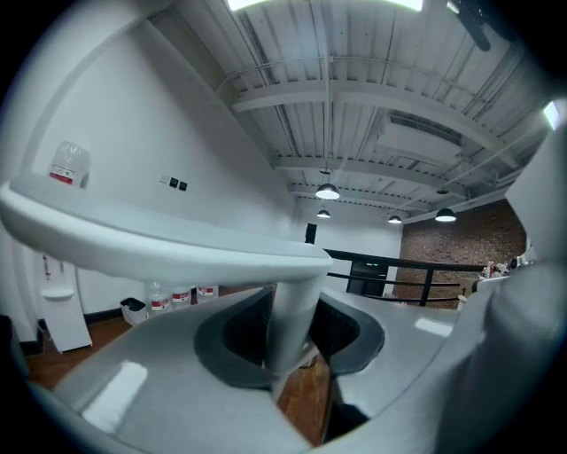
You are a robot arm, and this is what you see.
(1) Distance from camera to the spot at pixel (364, 156): does it exceed 6 m? (Y/N)
Solution: N
(2) Which of the spot at pixel (242, 117) and the spot at pixel (172, 198) is at the front, depth-wise?
Solution: spot at pixel (172, 198)
(3) Out of the spot at pixel (334, 226) and the spot at pixel (311, 175), which is closer in?
Solution: spot at pixel (311, 175)
(4) Give the depth of the spot at pixel (305, 208) relative to the camera. [m] Leave out the unit.
Solution: 6.71
(5) Where along the depth axis is the spot at pixel (313, 164), counting from the camera? [m] Leave out the unit.
Solution: 3.07
